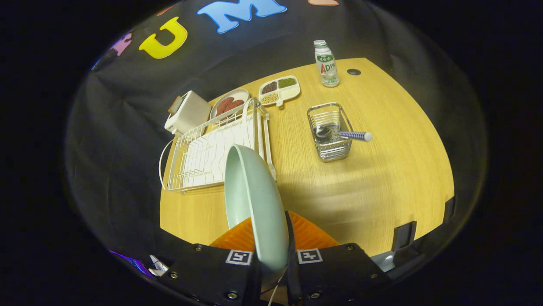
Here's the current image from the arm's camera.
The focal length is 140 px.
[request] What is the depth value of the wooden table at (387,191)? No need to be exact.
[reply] Approx. 21 cm.
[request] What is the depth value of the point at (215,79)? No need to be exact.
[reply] Approx. 64 cm.
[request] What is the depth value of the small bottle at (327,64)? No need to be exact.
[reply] Approx. 32 cm.
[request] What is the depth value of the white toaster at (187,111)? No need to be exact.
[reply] Approx. 49 cm.
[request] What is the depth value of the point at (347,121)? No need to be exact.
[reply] Approx. 25 cm.
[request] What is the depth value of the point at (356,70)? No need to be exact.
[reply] Approx. 40 cm.
